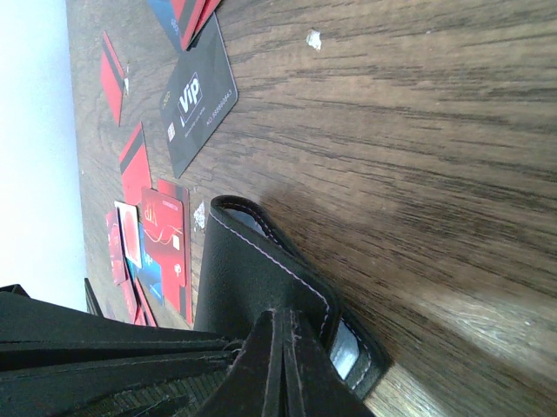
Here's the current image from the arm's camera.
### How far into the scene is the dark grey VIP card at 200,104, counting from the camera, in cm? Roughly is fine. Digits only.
17

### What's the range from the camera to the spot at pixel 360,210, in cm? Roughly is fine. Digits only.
9

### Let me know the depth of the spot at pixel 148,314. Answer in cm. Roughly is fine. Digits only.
29

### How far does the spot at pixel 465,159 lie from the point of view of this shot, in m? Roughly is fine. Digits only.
0.07

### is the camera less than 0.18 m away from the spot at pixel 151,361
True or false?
true

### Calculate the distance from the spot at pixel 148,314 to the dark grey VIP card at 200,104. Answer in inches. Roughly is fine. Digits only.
8

